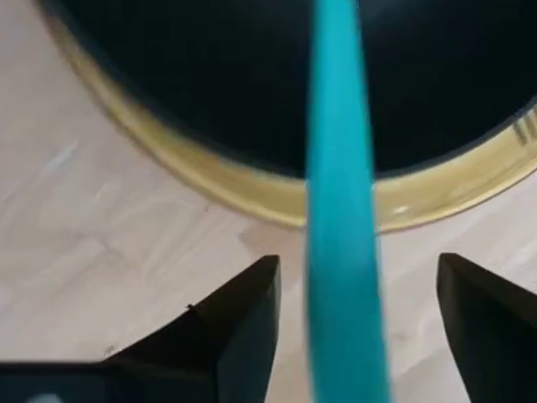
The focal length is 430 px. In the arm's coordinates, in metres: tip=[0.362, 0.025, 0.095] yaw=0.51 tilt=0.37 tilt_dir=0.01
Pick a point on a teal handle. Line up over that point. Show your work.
Teal handle: pixel (347, 304)
Where the gripper would land: (357, 271)
Gap right in the image ≈ -0.007 m
Gap up in the image ≈ 0.000 m
Image right, in the arm's axes = (cos(yaw), sin(yaw)) = (cos(0.51), sin(0.51)) = (0.873, 0.488)
Image up, in the arm's axes = (-sin(yaw), cos(yaw)) = (-0.488, 0.873)
Move = gap right × image right + gap up × image up = -0.007 × (0.873, 0.488) + 0.000 × (-0.488, 0.873) = (-0.006, -0.003) m
Target = tip + move = (0.362, 0.025) + (-0.006, -0.003) = (0.356, 0.022) m
Distance to move = √((-0.006)² + (-0.003)²) = 0.007 m
Lined up already (within 0.02 m)? 0.007 < 0.02, so yes
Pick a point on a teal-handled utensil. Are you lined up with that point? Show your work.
Teal-handled utensil: pixel (342, 155)
Where the gripper would land: (357, 271)
Gap right in the image ≈ 0.000 m
Gap up in the image ≈ 0.026 m
Image right, in the arm's axes = (cos(yaw), sin(yaw)) = (cos(0.51), sin(0.51)) = (0.873, 0.488)
Image up, in the arm's axes = (-sin(yaw), cos(yaw)) = (-0.488, 0.873)
Move = gap right × image right + gap up × image up = 0.000 × (0.873, 0.488) + 0.026 × (-0.488, 0.873) = (-0.013, 0.023) m
Target = tip + move = (0.362, 0.025) + (-0.013, 0.023) = (0.349, 0.048) m
Distance to move = √((-0.013)² + 0.023²) = 0.026 m
Lined up (within 0.02 m)? 0.026 ≥ 0.02, so no
